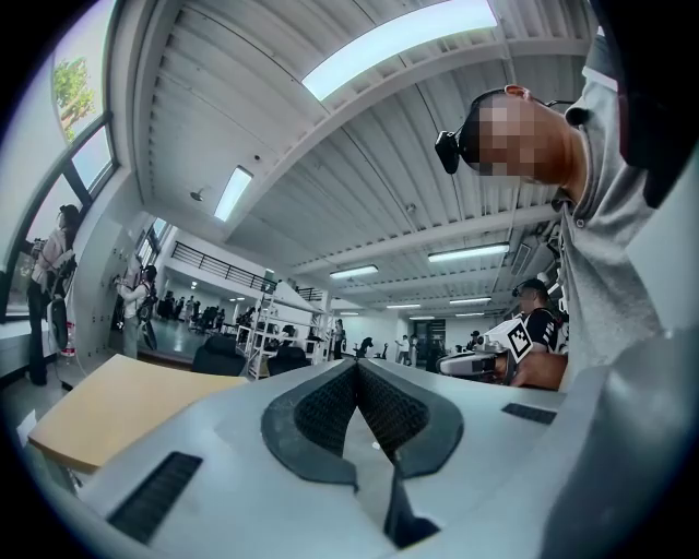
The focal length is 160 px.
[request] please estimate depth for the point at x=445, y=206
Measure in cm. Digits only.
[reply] 188.9
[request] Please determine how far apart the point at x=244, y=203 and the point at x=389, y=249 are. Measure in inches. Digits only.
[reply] 92.1
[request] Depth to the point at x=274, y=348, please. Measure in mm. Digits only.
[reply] 3321
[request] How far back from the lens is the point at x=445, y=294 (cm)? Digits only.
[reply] 411.4
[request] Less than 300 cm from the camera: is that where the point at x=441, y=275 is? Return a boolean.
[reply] false
